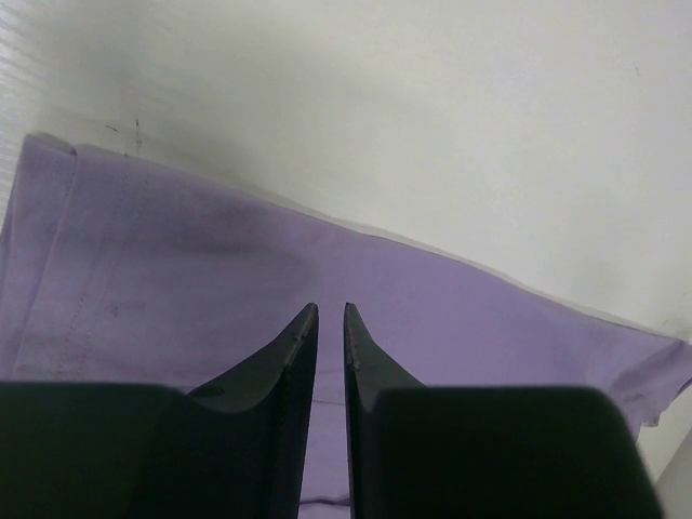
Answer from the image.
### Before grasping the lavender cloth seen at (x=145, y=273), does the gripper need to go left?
Yes.

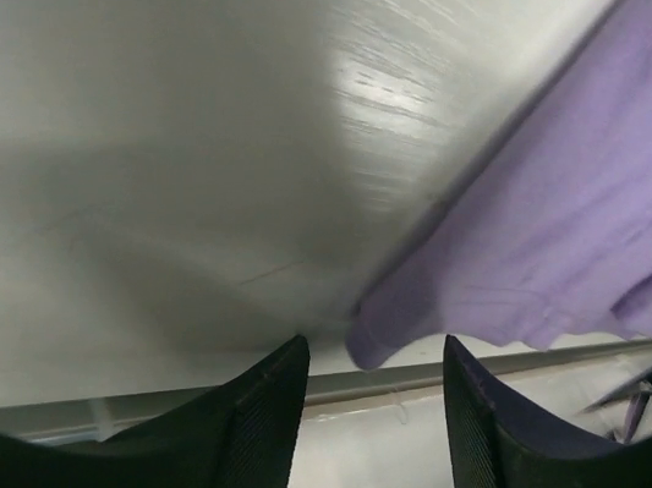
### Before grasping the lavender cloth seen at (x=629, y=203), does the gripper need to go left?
No.

